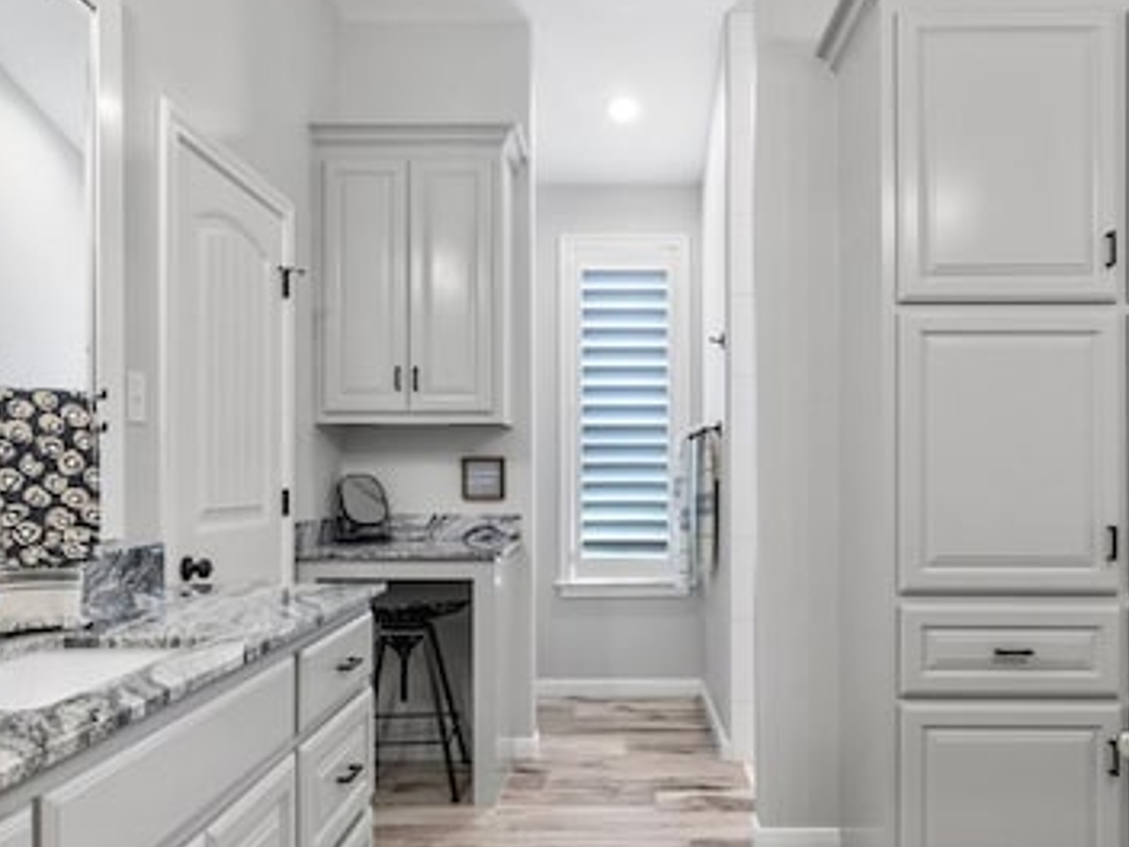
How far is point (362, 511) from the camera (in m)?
4.203
